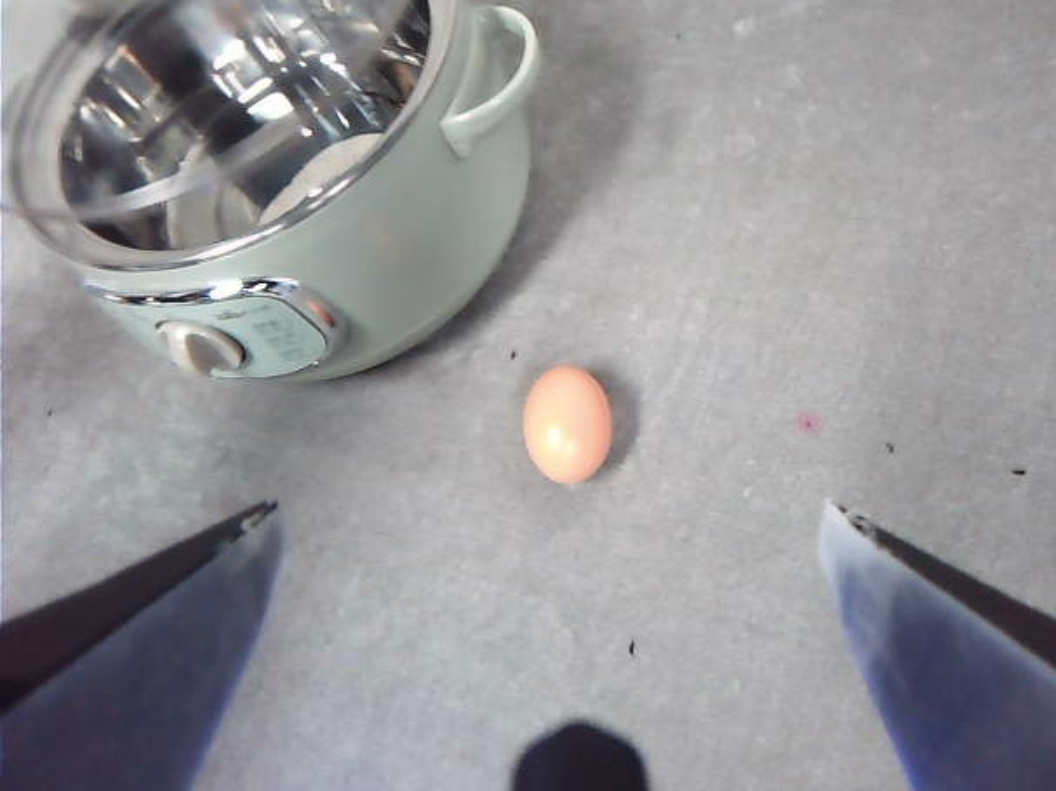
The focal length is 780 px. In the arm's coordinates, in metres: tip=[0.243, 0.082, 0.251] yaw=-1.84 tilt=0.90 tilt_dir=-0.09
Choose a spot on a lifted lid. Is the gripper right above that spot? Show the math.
Lifted lid: at (228, 79)
Where the gripper would land: (686, 697)
Gap right in the picture ≈ -0.234 m
Gap up in the picture ≈ 0.323 m
Picture right, in the arm's axes = (cos(yaw), sin(yaw)) = (cos(-1.84), sin(-1.84)) = (-0.266, -0.964)
Picture up, in the arm's axes = (-sin(yaw), cos(yaw)) = (0.964, -0.266)
Move = gap right × picture right + gap up × picture up = -0.234 × (-0.266, -0.964) + 0.323 × (0.964, -0.266) = (0.374, 0.140) m
Goal = tip + move = (0.243, 0.082) + (0.374, 0.140) = (0.617, 0.222) m
Length of the move = √(0.374² + 0.140²) = 0.399 m
Lined up (within 0.02 m)? 0.399 ≥ 0.02, so no
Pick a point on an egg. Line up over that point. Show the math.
Egg: at (569, 423)
Where the gripper would land: (686, 697)
Gap right in the picture ≈ -0.044 m
Gap up in the picture ≈ 0.114 m
Picture right, in the arm's axes = (cos(yaw), sin(yaw)) = (cos(-1.84), sin(-1.84)) = (-0.266, -0.964)
Picture up, in the arm's axes = (-sin(yaw), cos(yaw)) = (0.964, -0.266)
Move = gap right × picture right + gap up × picture up = -0.044 × (-0.266, -0.964) + 0.114 × (0.964, -0.266) = (0.122, 0.012) m
Goal = tip + move = (0.243, 0.082) + (0.122, 0.012) = (0.365, 0.094) m
Length of the move = √(0.122² + 0.012²) = 0.123 m
Lined up to begin with (within 0.02 m)? 0.123 ≥ 0.02, so no
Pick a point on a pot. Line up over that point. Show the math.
Pot: at (350, 252)
Where the gripper would land: (686, 697)
Gap right in the picture ≈ -0.130 m
Gap up in the picture ≈ 0.174 m
Picture right, in the arm's axes = (cos(yaw), sin(yaw)) = (cos(-1.84), sin(-1.84)) = (-0.266, -0.964)
Picture up, in the arm's axes = (-sin(yaw), cos(yaw)) = (0.964, -0.266)
Move = gap right × picture right + gap up × picture up = -0.130 × (-0.266, -0.964) + 0.174 × (0.964, -0.266) = (0.202, 0.079) m
Goal = tip + move = (0.243, 0.082) + (0.202, 0.079) = (0.445, 0.161) m
Length of the move = √(0.202² + 0.079²) = 0.217 m
Lined up to begin with (within 0.02 m)? 0.217 ≥ 0.02, so no
